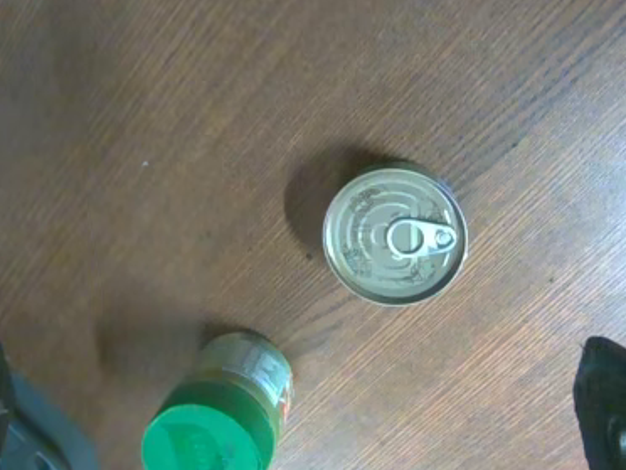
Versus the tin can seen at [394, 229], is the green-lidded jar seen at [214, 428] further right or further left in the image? left
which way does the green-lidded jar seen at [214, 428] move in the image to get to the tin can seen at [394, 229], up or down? up
